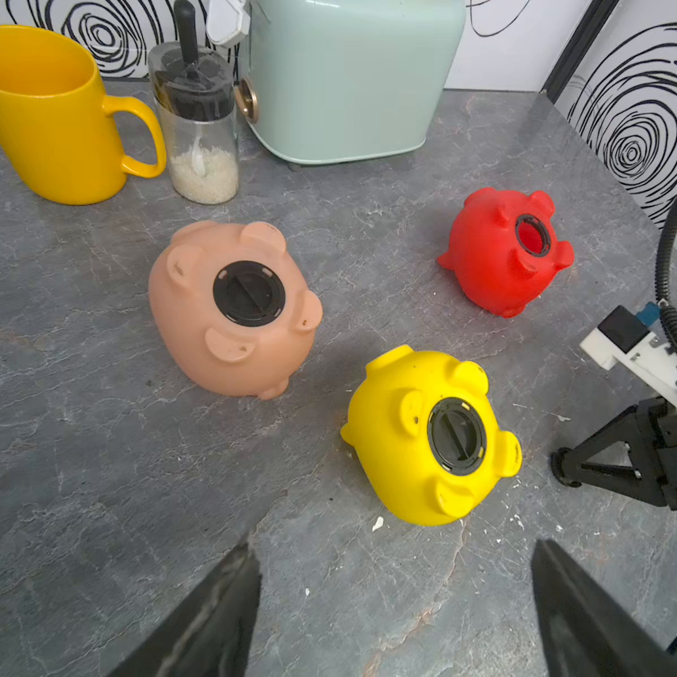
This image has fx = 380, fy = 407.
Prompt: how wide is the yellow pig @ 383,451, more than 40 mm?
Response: yes

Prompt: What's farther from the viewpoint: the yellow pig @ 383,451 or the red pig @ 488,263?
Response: the red pig

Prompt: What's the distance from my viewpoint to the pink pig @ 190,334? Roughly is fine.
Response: 23 cm

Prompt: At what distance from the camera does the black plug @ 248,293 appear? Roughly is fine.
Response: 25 cm

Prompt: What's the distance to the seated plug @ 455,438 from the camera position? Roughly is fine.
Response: 25 cm

